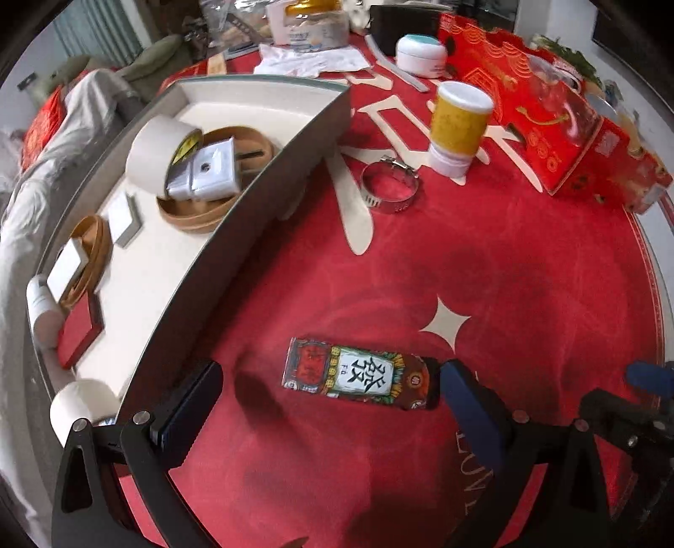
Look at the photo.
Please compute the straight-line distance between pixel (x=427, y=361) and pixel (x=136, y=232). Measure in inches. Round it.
8 in.

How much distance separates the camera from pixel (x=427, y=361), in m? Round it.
0.11 m.

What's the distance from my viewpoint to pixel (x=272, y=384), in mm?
117 mm.

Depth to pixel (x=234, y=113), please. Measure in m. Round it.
0.18 m.

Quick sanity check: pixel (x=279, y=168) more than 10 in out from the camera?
Nope.

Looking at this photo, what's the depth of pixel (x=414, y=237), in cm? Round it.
14 cm.

